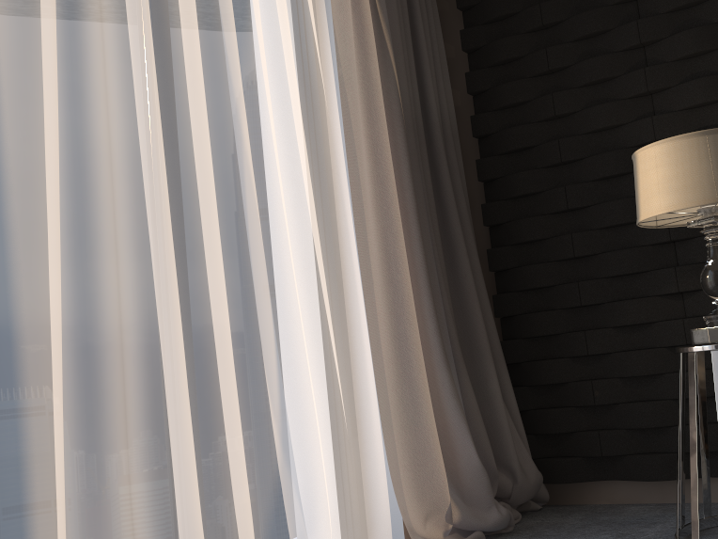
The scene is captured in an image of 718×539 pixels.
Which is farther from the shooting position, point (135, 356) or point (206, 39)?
point (206, 39)

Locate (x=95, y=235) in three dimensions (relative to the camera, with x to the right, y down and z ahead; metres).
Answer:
(-0.53, -0.07, 1.75)

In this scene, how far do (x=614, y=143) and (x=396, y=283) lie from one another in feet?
3.67

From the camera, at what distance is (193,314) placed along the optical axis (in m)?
2.01

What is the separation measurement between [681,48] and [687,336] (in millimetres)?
1107

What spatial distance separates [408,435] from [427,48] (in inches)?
66.8

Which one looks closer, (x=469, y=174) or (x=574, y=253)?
(x=574, y=253)

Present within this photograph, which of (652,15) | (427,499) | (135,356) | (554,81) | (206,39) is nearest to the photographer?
(135,356)

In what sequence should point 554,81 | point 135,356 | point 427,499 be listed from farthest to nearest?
1. point 554,81
2. point 427,499
3. point 135,356

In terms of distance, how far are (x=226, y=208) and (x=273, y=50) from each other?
0.60 m

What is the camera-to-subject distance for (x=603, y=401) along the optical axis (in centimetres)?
320

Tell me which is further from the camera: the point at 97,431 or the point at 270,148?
the point at 270,148

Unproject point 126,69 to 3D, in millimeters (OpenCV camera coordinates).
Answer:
(-512, -446, 1900)

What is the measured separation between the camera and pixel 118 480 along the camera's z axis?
172cm

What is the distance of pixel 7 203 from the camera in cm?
159

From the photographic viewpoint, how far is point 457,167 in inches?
139

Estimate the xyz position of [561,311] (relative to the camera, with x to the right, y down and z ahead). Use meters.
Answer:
(0.83, 0.18, 3.34)

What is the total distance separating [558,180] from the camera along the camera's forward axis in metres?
3.38

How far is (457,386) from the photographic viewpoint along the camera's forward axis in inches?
120

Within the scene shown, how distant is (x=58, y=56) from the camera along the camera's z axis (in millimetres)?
1800

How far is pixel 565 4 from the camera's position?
3362 millimetres

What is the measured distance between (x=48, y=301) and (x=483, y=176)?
2.29 m

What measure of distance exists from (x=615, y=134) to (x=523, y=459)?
4.43ft
